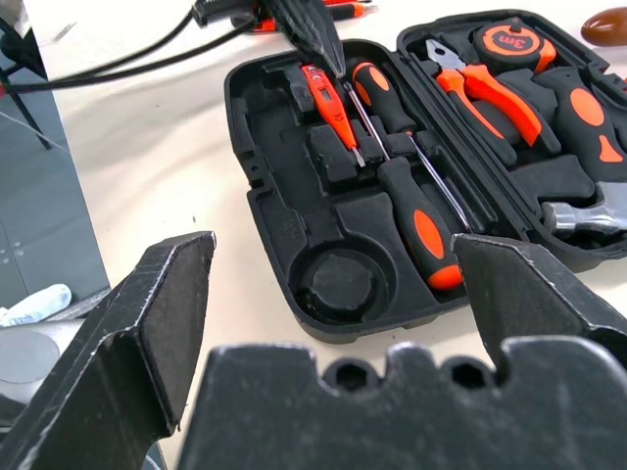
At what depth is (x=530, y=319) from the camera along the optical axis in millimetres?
70

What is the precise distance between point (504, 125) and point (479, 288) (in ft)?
0.762

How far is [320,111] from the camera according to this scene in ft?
0.944

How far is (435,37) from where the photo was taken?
0.339m

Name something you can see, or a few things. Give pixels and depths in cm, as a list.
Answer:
- small all-orange screwdriver [327, 105]: 28.8 cm

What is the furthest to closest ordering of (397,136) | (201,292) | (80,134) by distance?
1. (80,134)
2. (397,136)
3. (201,292)

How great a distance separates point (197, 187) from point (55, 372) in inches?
9.38

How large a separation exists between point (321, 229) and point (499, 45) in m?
0.230

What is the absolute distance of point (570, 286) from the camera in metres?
0.065

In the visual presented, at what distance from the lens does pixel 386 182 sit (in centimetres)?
25.0

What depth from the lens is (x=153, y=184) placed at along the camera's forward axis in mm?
286

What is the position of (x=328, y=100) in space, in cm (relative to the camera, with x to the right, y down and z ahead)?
(1.5, -9.8, 29.1)

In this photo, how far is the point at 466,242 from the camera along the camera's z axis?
0.097 metres

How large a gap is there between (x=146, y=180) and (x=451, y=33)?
11.17 inches

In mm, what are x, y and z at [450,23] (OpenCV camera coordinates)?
(124, -183, 341)

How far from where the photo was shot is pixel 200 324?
0.282ft

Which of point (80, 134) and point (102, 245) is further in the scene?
point (80, 134)
